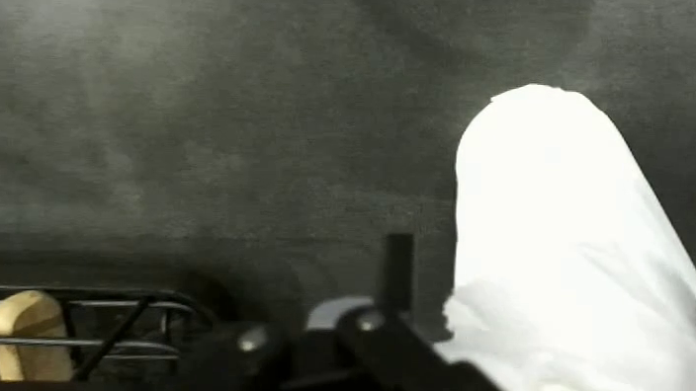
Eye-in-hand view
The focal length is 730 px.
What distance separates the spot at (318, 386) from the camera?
The range from the camera to the spot at (318, 386) is 113 millimeters.
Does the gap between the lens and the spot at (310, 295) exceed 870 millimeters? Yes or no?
No
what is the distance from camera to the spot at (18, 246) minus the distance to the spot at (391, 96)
Measured from the camera, the spot at (18, 246) sits behind the spot at (391, 96) by 66 millimeters.
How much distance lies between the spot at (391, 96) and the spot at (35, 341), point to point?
From the spot at (391, 96) to the spot at (35, 341) it is 181 millimeters.
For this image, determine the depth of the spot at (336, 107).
From the lens, the spot at (336, 107) is about 327 millimeters away.
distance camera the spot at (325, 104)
Relative to the camera, the spot at (325, 104) sits at a depth of 328 millimeters.
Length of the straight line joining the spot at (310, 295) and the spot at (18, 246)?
The distance separating the spot at (310, 295) and the spot at (18, 246) is roughly 149 millimeters.
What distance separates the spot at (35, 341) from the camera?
The spot at (35, 341) has a depth from the camera of 317 millimeters.
